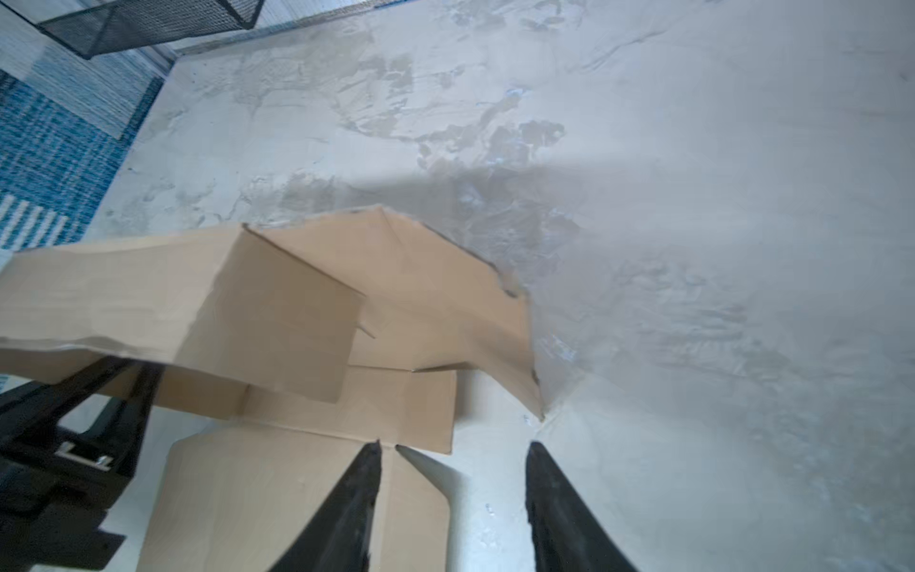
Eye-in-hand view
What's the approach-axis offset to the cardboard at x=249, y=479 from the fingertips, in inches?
3.5 inches.
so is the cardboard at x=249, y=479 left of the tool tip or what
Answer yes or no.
Yes.
